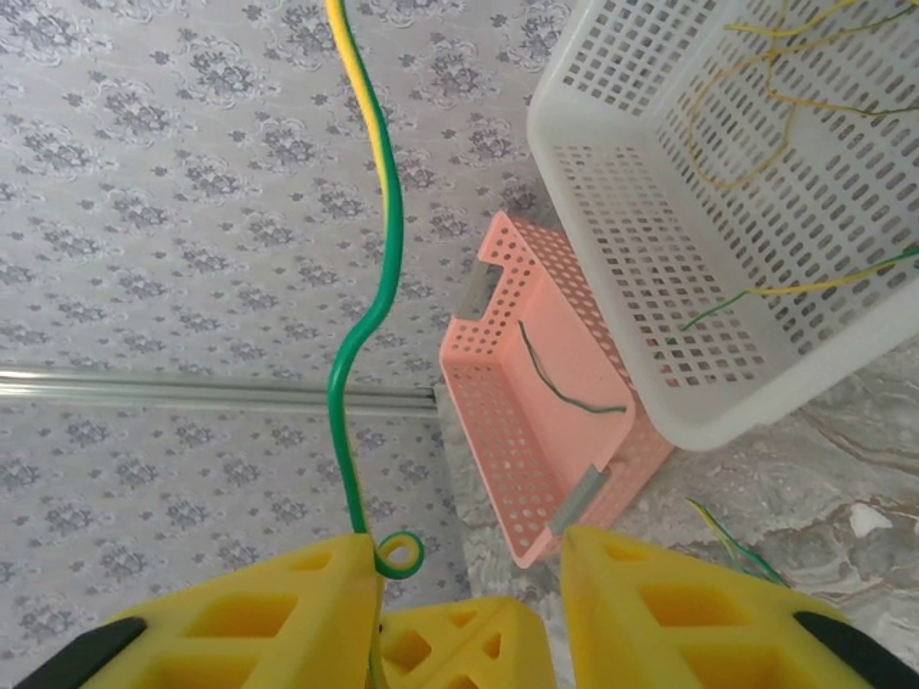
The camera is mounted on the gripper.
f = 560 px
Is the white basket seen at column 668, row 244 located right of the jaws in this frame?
Yes
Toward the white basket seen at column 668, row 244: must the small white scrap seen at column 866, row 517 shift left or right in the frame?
Left
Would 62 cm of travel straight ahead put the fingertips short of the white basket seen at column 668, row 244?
No
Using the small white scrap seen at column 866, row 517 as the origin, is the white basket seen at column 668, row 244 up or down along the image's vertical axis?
Up
